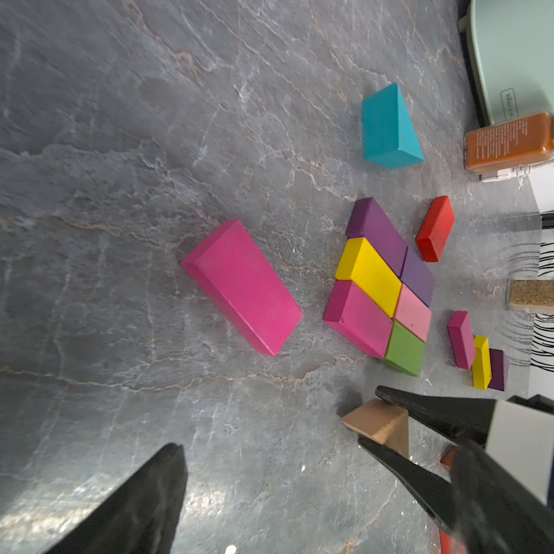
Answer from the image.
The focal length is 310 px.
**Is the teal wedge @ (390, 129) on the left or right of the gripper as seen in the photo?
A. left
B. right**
B

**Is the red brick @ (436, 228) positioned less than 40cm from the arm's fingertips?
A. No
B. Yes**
B

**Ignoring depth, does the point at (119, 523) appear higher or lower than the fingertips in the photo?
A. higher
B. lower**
B

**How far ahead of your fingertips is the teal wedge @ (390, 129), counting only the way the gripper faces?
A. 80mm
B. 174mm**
B

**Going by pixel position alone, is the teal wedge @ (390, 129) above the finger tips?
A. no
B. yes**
B

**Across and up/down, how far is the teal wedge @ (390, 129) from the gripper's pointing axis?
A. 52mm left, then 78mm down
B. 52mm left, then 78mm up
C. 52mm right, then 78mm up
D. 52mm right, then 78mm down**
C

